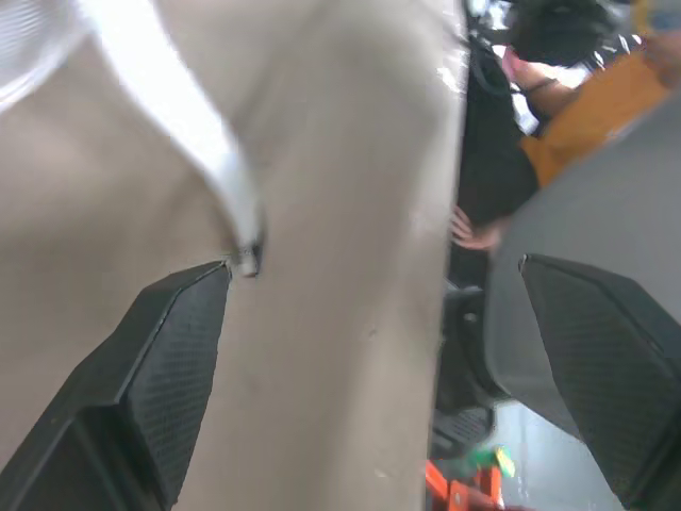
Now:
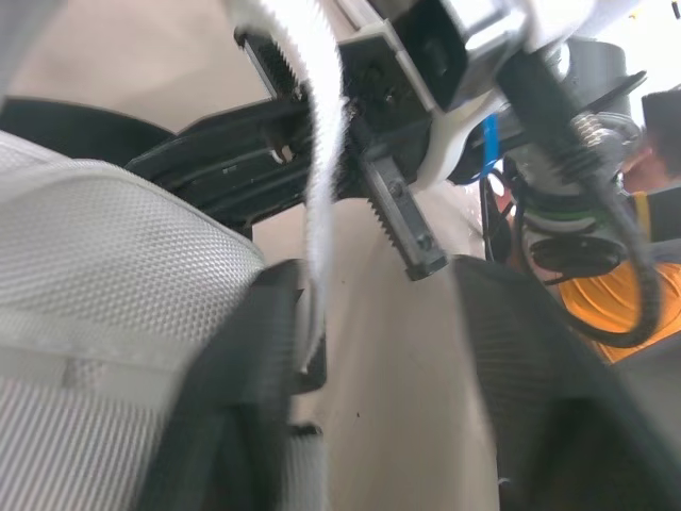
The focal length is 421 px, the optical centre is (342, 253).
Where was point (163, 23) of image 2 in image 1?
out of view
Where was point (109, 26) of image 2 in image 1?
out of view
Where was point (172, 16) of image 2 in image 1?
out of view
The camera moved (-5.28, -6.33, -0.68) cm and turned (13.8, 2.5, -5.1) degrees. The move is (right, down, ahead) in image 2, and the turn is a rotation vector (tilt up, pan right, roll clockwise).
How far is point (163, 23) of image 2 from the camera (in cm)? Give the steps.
In image 1: out of view, so can't triangulate
Depth by eye ~ 20.7 cm
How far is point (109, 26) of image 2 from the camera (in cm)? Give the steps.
In image 1: out of view, so can't triangulate
Depth by eye ~ 18.0 cm
